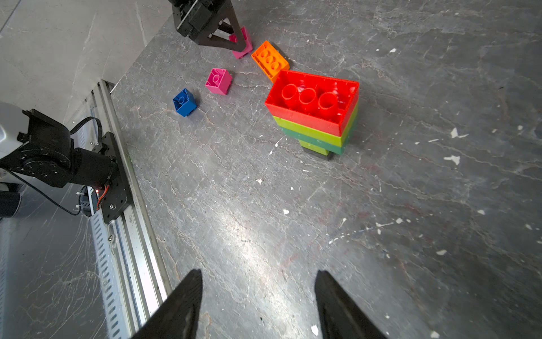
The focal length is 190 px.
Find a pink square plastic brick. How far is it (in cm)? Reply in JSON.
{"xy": [219, 80], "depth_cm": 30.8}
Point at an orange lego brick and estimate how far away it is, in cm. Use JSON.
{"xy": [268, 58], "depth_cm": 28.7}
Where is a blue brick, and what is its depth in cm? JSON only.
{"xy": [183, 101], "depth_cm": 33.1}
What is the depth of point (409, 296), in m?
0.168
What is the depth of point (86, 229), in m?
0.387
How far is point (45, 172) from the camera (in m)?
0.300
